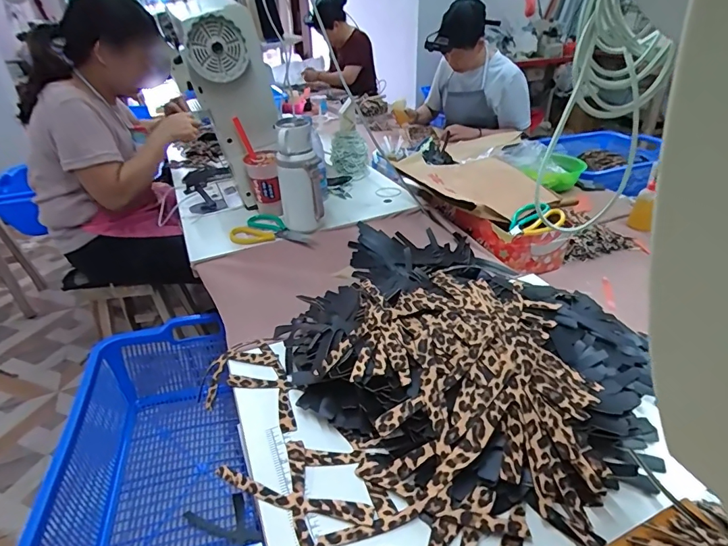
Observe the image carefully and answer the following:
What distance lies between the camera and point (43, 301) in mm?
2064

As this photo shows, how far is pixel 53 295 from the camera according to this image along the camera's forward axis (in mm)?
2103

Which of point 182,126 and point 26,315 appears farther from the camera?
point 26,315

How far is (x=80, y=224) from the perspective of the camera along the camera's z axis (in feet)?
3.898

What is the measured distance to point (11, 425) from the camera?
1.470m

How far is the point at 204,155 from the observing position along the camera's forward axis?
1439mm

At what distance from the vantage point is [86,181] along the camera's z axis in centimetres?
109.7

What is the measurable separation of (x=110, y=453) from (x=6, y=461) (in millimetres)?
816

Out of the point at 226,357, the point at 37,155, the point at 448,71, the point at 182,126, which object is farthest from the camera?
the point at 448,71

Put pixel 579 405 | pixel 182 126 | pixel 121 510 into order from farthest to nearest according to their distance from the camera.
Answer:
pixel 182 126 > pixel 121 510 > pixel 579 405

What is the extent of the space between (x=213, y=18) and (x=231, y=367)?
2.039ft

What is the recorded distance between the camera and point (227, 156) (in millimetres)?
1382

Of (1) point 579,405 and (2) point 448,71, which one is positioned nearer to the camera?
(1) point 579,405

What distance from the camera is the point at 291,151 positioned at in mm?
831

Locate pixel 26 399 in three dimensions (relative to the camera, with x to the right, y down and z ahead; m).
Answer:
(-1.201, 0.450, 1.573)

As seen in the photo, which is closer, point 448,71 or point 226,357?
point 226,357

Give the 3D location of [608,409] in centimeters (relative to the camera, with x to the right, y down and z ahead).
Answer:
(25.6, 14.3, 46.3)

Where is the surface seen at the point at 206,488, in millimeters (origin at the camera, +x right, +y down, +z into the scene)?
(-283, 389, 798)

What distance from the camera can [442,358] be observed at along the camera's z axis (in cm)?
49.8

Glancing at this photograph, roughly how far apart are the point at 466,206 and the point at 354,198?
0.319m

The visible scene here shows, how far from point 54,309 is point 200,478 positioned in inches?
66.08

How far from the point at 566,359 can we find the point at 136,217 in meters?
1.164

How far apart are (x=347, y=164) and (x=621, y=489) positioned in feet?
3.051
